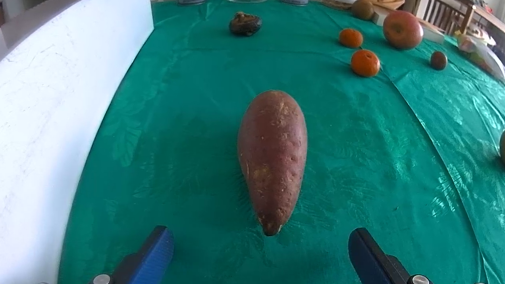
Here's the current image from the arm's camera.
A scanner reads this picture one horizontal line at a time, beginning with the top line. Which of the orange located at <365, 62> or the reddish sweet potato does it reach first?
the orange
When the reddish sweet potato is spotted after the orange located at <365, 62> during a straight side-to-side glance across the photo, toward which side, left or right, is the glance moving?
left
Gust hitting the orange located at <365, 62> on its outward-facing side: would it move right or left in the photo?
left
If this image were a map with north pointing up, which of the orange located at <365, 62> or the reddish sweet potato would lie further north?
the orange
